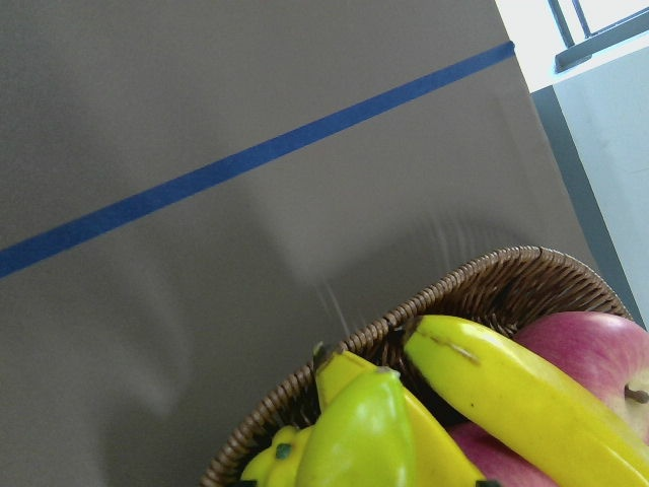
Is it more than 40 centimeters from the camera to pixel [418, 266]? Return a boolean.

false

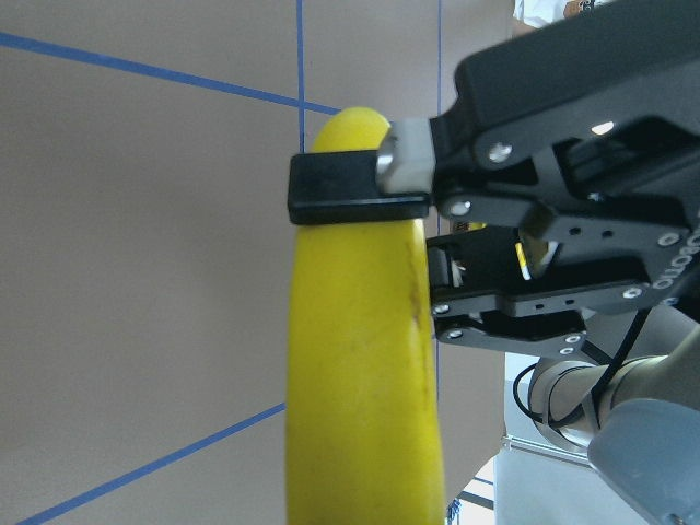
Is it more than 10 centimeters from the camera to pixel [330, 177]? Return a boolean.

true

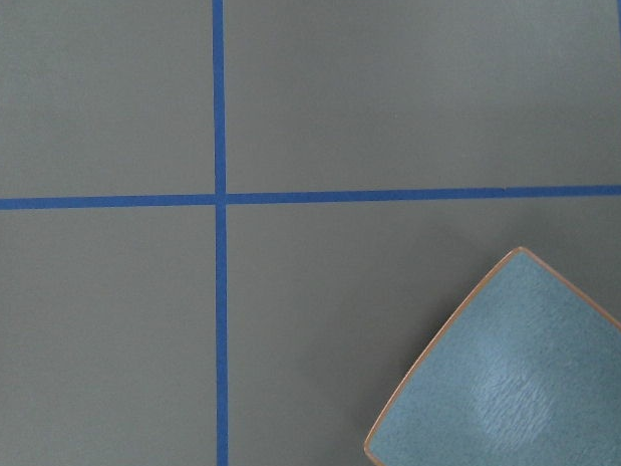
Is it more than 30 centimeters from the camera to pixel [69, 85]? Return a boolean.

true

